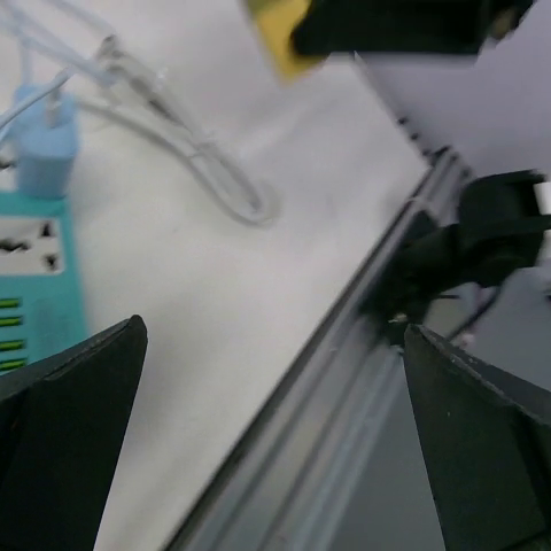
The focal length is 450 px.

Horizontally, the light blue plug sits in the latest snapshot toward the left.
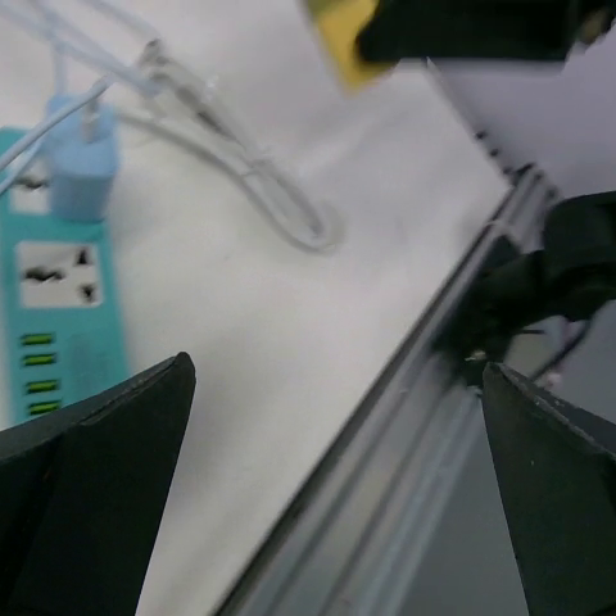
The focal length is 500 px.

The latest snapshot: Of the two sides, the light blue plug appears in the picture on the left.
